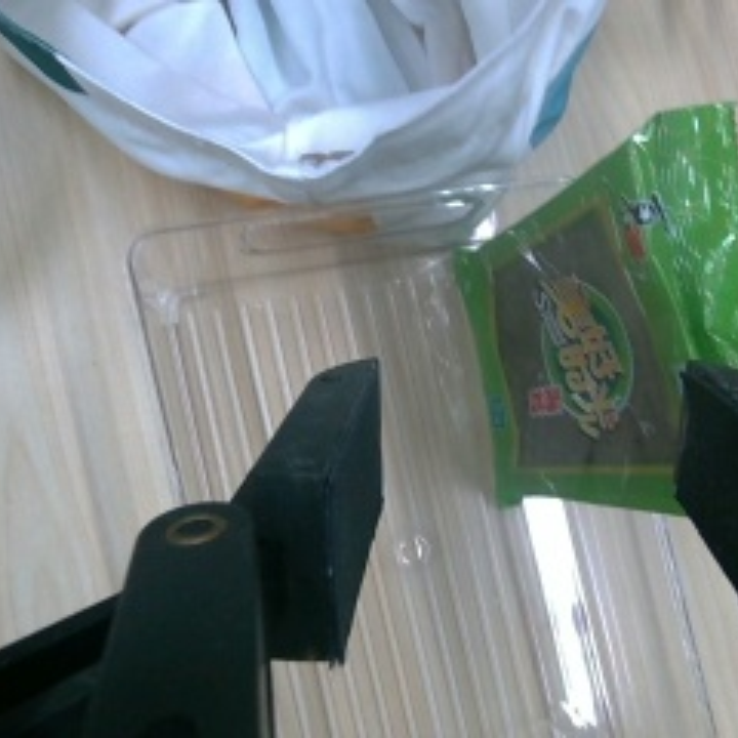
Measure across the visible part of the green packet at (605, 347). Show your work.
True size ≈ 10.7 cm
Edges: (598, 165), (612, 503)
Apparent size = √((612 − 598)² + (503 − 165)²) = 338 px
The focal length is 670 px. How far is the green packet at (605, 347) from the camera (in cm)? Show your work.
Distance = focal length × true size ÷ apparent size = 670 × 10.7 ÷ 338 = 21.2 cm
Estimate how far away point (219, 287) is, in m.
0.275
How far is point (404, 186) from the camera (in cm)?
22.4
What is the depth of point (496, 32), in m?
0.247
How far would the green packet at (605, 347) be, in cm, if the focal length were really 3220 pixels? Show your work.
Distance = focal length × true size ÷ apparent size = 3220 × 10.7 ÷ 338 = 101.9 cm
